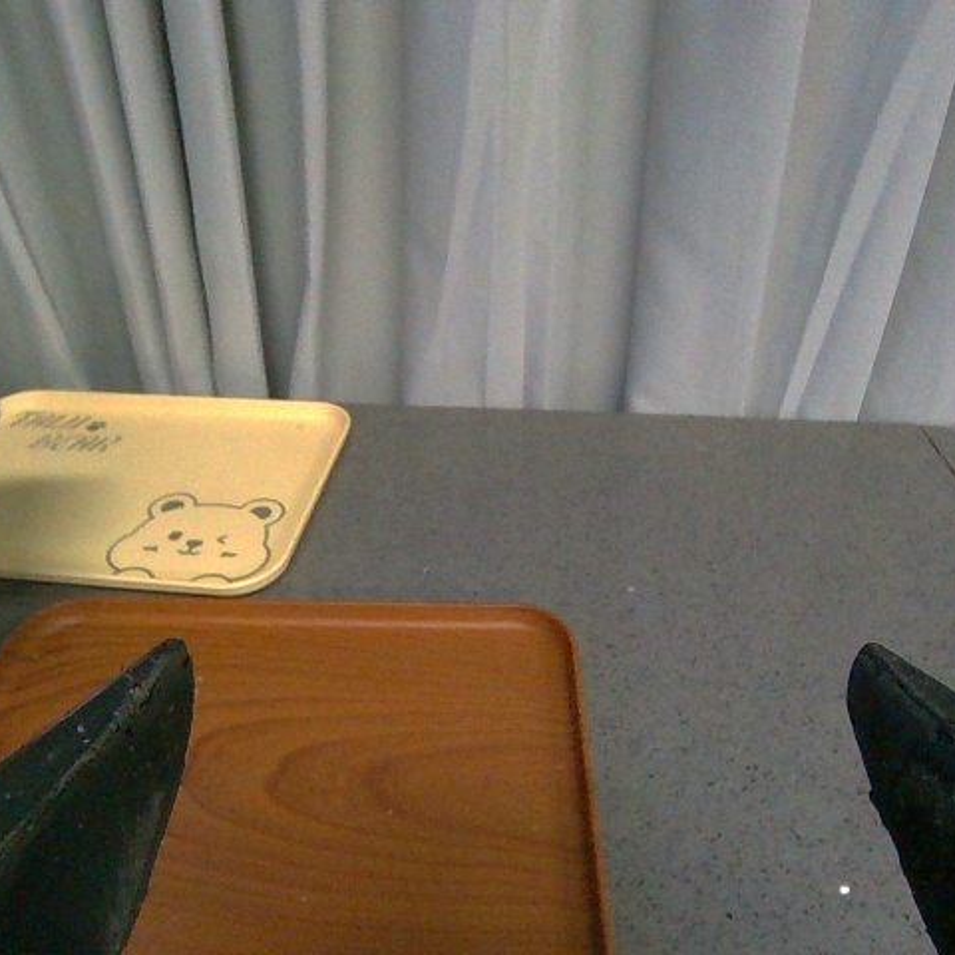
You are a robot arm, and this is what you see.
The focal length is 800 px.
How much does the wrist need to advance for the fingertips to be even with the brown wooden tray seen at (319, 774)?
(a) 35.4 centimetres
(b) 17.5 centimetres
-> (b)
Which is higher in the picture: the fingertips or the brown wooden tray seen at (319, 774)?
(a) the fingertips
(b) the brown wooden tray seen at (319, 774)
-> (a)
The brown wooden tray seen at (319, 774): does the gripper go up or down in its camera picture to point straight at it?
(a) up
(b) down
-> (b)
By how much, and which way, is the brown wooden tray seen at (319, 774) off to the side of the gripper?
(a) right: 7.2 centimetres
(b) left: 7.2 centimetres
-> (b)
